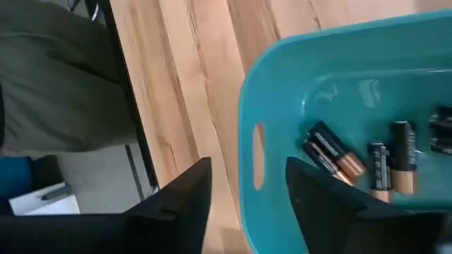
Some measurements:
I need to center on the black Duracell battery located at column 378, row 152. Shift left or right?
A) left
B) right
B
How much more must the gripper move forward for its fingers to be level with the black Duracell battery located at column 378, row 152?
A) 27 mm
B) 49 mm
B
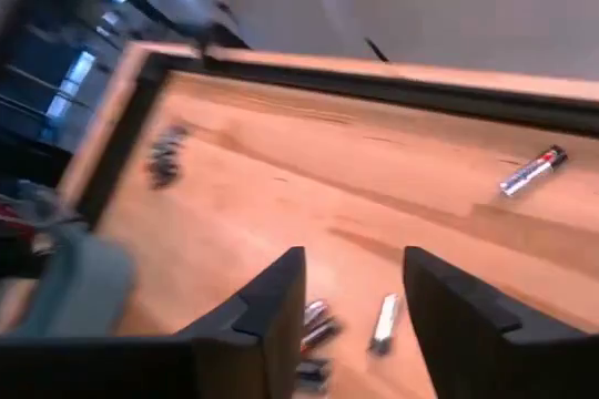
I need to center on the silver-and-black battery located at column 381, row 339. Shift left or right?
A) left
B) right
B
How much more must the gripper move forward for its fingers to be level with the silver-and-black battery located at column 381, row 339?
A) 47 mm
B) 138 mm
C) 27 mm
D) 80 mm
B
